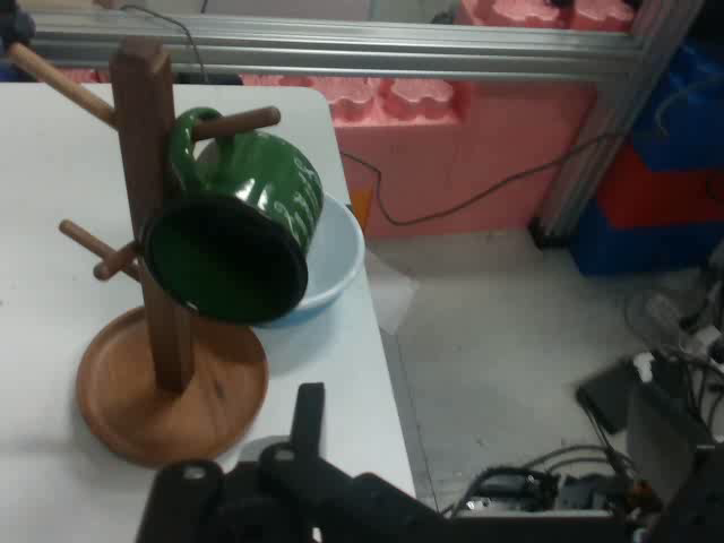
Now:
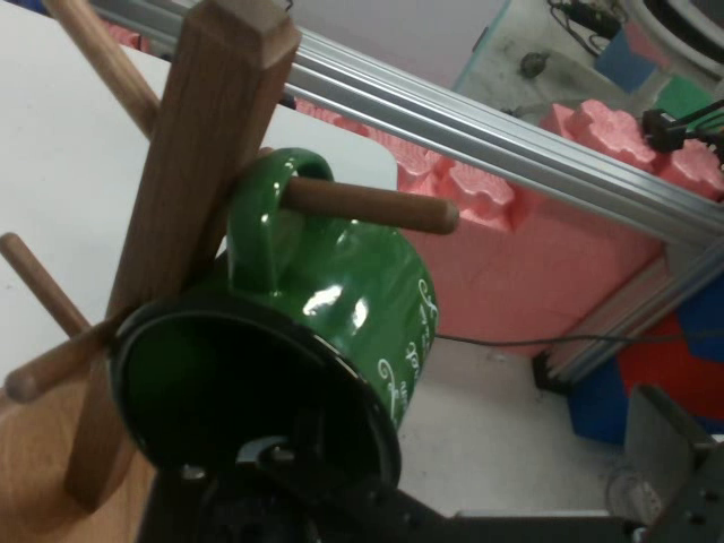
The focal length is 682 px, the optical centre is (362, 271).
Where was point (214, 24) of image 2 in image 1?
[122, 62]
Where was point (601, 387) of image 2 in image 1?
[591, 228]
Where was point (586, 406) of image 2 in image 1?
[585, 249]
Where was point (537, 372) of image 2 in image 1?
[535, 235]
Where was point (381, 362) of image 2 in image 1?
[276, 203]
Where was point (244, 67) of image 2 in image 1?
[144, 77]
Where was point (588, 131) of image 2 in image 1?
[494, 12]
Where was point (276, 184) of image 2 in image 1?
[186, 130]
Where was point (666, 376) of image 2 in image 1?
[638, 197]
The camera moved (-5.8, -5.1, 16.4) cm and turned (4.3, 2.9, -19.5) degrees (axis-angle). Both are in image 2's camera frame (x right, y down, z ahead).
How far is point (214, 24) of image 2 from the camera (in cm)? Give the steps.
Match in image 1: (122, 62)
Lens distortion: small
Without the rotation = (122, 62) rotated by (-4.3, -2.9, 19.5) degrees = (165, 40)
Parallax in x = 165 − 214 = -49 px
Pixels from centre = 165 − 362 = -197 px
Depth = (focal length × move right − pixels from centre × move ahead) / parallax = (682 × (-5.8) − (-197) × 16.4) / (-49) = (-3955.6 − (-3230.8)) / (-49) = -724.8 / (-49) = 14.8 cm
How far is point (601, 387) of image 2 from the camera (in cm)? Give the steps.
Match in image 1: (591, 228)
Lens distortion: small
Without the rotation = (591, 228) rotated by (-4.3, -2.9, 19.5) degrees = (547, 351)
Parallax in x = 547 − 601 = -54 px
Pixels from centre = 547 − 362 = 185 px
Depth = (focal length × move right − pixels from centre × move ahead) / parallax = (682 × (-5.8) − 185 × 16.4) / (-54) = (-3955.6 − 3034) / (-54) = -6989.6 / (-54) = 129.4 cm
